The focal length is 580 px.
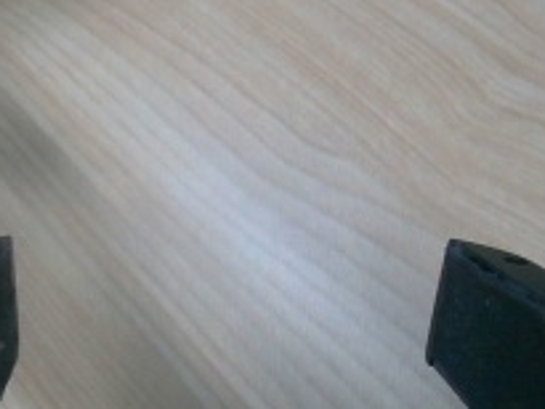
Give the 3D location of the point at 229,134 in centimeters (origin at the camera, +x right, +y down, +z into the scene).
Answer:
(-1.4, -2.2, 18.5)

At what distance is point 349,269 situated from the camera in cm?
15.8

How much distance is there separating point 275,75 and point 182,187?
0.05m

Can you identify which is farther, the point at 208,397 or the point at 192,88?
the point at 192,88

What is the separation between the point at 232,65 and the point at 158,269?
83 mm

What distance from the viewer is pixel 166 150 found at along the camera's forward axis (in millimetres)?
182

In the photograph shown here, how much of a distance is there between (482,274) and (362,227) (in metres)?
0.07

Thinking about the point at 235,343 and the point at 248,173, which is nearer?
the point at 235,343

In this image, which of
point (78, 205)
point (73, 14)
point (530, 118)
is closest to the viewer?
point (78, 205)

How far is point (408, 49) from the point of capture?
208 millimetres

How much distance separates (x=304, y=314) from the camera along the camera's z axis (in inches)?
5.93

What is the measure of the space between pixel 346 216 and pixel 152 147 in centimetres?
6.4

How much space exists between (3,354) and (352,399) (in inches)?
3.33

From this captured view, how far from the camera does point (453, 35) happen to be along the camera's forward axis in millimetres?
211

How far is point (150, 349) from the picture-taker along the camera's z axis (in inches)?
5.65

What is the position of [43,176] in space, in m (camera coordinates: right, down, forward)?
(-0.072, -0.009, 0.175)

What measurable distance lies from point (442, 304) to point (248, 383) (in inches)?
2.29

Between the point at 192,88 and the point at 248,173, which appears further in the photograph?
the point at 192,88

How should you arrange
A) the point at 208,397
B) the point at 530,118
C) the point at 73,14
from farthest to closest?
the point at 73,14 > the point at 530,118 > the point at 208,397

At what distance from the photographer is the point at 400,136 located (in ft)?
0.61

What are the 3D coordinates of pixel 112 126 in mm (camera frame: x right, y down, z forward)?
(-53, -26, 188)

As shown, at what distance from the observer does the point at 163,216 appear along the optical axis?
0.549ft

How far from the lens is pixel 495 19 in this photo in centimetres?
21.6
